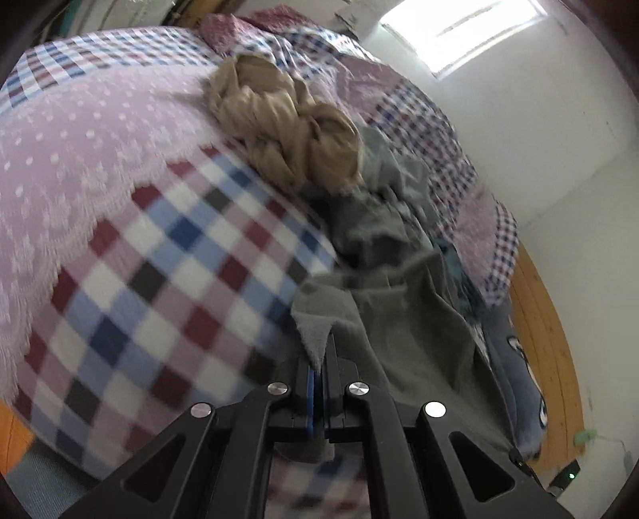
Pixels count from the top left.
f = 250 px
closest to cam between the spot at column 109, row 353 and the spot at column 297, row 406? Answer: The spot at column 297, row 406, I think.
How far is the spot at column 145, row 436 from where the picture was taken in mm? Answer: Approximately 98 mm.
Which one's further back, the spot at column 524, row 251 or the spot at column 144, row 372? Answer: The spot at column 524, row 251.
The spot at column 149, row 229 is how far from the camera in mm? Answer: The spot at column 149, row 229 sits about 147 mm away.
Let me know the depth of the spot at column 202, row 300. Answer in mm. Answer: It's about 158 mm away.
